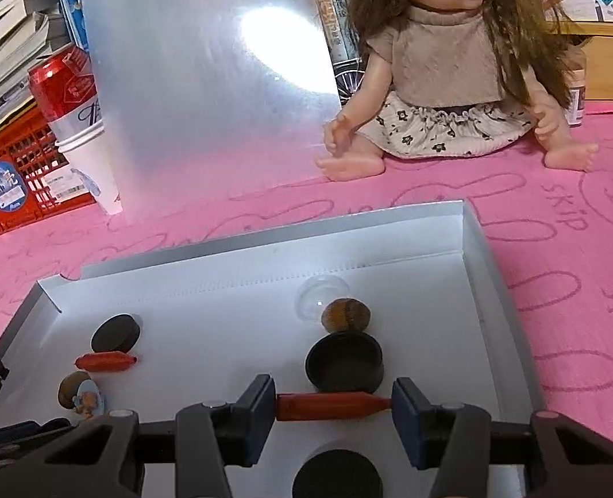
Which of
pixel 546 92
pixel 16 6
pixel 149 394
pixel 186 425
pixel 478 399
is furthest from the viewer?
pixel 16 6

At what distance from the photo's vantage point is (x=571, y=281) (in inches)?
7.75

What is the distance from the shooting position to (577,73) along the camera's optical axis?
293 mm

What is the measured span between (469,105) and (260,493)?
1.032 ft

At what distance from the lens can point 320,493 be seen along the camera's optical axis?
14.0 cm

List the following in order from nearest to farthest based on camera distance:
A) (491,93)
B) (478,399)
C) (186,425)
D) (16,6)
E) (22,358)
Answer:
(186,425) → (478,399) → (22,358) → (491,93) → (16,6)

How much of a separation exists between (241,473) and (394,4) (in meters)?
0.32

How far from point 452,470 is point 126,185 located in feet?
1.30

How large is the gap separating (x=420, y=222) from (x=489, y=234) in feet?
0.18

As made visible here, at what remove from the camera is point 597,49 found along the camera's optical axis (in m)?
0.32

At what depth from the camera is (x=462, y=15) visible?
274 millimetres

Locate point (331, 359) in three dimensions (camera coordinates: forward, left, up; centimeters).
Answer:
(18.5, -1.1, -4.9)

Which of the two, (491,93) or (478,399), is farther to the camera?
(491,93)

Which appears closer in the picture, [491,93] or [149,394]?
[149,394]

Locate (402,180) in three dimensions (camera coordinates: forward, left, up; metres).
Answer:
(0.319, -0.072, 0.053)

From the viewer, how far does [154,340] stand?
237 mm

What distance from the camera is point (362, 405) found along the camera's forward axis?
0.530 ft

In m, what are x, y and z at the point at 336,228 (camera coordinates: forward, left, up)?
(0.235, -0.016, 0.011)

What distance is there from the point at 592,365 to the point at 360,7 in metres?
0.30

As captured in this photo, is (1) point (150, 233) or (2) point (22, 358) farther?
(1) point (150, 233)

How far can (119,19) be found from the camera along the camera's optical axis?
352mm

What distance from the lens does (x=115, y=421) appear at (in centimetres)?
8.0

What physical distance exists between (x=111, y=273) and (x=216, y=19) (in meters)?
0.24
